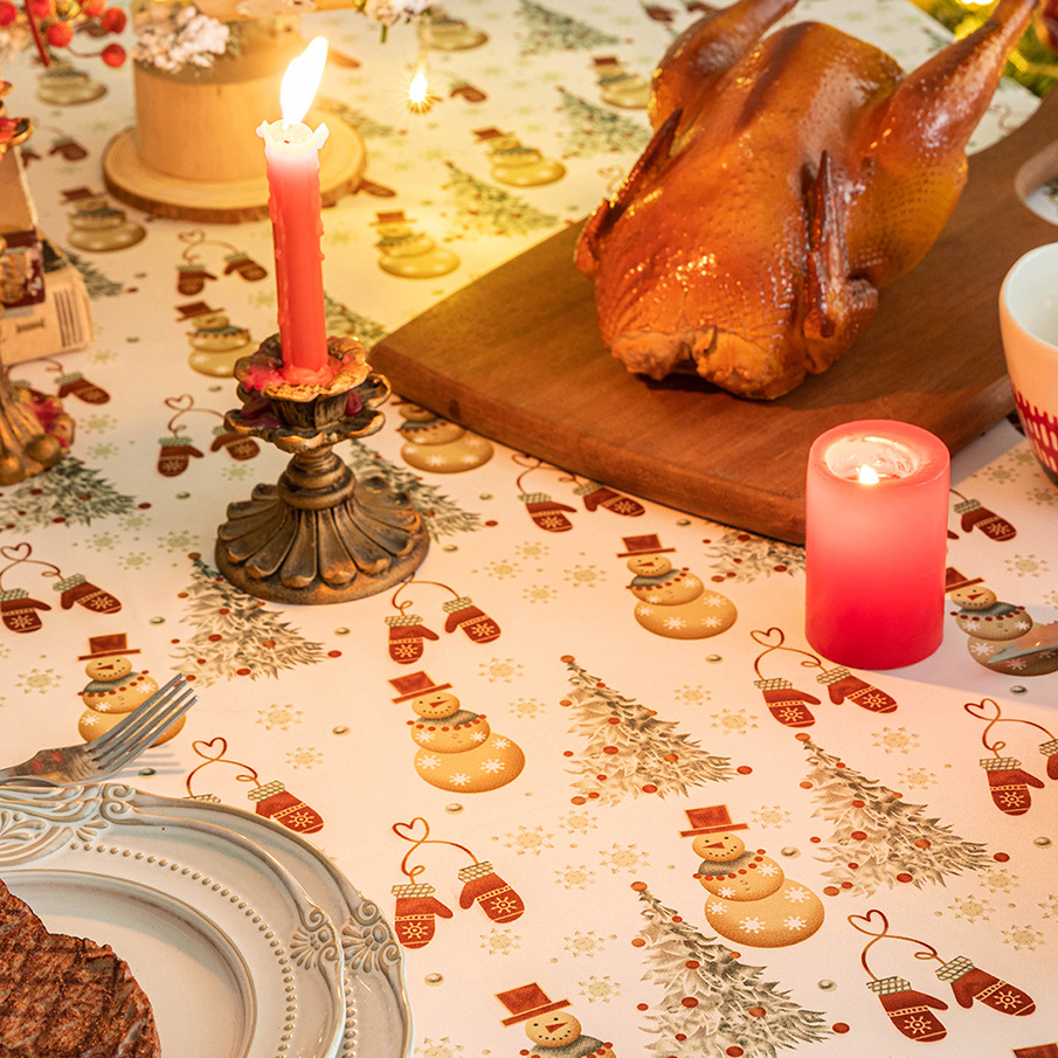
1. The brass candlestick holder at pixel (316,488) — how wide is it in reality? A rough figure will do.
7 cm
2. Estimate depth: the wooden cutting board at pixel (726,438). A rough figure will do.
99 cm
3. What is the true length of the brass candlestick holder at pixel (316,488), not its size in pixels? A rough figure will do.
11 cm
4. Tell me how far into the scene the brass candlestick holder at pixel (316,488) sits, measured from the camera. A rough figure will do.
92 cm
